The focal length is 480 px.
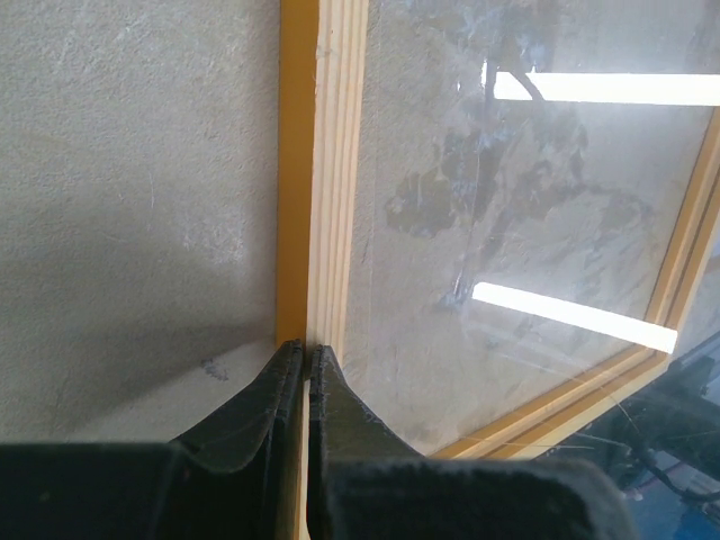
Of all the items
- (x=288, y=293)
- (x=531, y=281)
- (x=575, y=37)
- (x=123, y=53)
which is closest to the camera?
(x=123, y=53)

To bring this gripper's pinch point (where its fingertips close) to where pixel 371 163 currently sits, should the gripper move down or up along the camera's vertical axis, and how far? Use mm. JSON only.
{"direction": "up", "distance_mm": 61}

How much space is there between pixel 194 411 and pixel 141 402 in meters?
0.018

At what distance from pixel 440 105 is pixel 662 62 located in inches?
6.37

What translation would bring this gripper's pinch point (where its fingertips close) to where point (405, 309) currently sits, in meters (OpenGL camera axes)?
(0.034, 0.009, -0.049)

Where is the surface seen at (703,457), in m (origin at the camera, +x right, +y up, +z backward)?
(0.299, -0.164, -0.433)

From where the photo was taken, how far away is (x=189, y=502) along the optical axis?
0.040 meters

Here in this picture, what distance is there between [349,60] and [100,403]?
0.115m

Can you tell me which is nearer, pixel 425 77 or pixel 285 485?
pixel 285 485

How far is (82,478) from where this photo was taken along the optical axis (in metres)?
0.031

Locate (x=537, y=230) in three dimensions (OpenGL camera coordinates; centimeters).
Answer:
(8.5, 1.9, -23.7)

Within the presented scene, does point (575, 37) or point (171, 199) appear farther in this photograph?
point (575, 37)

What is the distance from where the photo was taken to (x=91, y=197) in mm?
111

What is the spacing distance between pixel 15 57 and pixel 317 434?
0.315ft

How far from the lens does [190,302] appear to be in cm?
13.6

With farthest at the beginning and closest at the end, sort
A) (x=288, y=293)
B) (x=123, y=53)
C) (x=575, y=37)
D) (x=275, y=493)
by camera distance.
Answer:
(x=575, y=37) > (x=288, y=293) > (x=123, y=53) > (x=275, y=493)

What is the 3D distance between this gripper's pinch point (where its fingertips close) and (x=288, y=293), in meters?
0.020

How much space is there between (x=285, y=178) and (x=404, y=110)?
0.051 m

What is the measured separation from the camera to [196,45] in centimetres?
11.5

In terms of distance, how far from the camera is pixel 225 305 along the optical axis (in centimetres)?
14.4

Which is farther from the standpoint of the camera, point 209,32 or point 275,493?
point 209,32

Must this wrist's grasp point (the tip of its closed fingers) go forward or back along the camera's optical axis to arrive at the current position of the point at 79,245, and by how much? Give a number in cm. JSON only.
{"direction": "back", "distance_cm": 3.4}

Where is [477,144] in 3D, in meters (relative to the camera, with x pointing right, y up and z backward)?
(0.045, 0.049, -0.190)

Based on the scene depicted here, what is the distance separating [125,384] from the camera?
0.434 feet

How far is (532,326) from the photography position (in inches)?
10.56

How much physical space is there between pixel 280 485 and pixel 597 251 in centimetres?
25.7

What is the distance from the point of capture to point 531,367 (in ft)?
0.930
